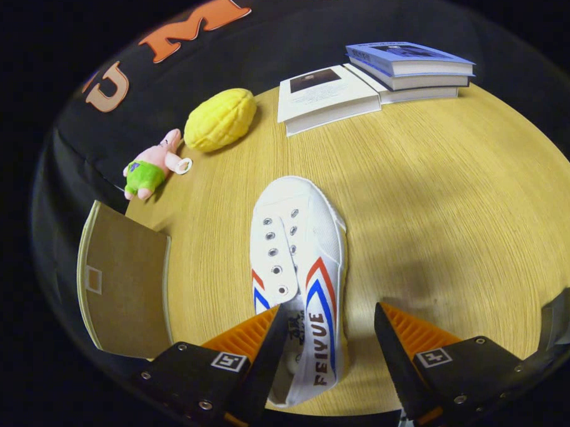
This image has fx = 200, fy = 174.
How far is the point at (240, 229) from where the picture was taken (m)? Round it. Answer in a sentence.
Looking through the camera, the point at (240, 229) is about 0.29 m away.
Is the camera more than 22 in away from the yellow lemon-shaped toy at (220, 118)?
no
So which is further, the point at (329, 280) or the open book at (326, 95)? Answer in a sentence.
Looking at the point at (329, 280) and the open book at (326, 95), the one further back is the open book at (326, 95).
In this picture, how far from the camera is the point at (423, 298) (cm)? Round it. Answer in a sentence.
The camera is separated from the point at (423, 298) by 14 cm.
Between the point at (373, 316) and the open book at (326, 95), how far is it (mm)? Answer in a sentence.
The point at (373, 316) lies at a distance from the open book at (326, 95) of about 388 mm.
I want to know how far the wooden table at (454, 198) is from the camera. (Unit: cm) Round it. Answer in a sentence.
The range from the camera to the wooden table at (454, 198) is 16 cm.
